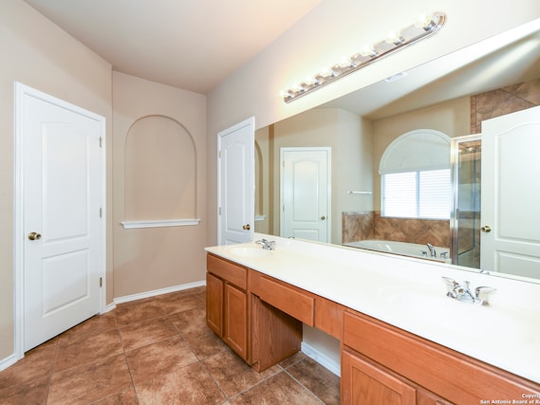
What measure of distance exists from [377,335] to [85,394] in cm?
178

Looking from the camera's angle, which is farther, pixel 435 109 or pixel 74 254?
pixel 74 254

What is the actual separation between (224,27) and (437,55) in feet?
5.57

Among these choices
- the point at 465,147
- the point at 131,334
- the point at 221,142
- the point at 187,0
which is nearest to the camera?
the point at 465,147

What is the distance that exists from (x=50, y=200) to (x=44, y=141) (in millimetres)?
501

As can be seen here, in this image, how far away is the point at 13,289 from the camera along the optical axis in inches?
70.1

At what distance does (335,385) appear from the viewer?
1645 mm

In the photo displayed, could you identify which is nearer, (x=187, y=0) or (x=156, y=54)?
(x=187, y=0)

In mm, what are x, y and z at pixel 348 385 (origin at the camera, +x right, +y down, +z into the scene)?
(327, 767, 1055)

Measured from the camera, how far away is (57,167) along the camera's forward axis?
211 cm

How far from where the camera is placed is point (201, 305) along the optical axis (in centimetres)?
284

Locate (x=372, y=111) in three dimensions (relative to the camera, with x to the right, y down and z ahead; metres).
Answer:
(0.62, -0.56, 1.55)

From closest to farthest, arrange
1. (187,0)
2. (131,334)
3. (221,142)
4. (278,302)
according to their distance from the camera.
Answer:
(278,302) → (187,0) → (131,334) → (221,142)

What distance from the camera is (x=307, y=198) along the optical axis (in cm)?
198

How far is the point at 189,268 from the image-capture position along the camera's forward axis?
11.2 feet

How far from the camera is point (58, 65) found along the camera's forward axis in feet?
6.89

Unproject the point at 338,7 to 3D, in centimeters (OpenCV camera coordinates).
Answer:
(47, -136, 174)

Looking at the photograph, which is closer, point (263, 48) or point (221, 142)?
point (263, 48)

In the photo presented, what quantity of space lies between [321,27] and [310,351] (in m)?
2.47

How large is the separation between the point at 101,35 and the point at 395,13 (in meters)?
2.42

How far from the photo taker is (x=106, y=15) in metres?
1.95

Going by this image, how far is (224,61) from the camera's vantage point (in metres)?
2.66

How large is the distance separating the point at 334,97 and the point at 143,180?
2.52 meters
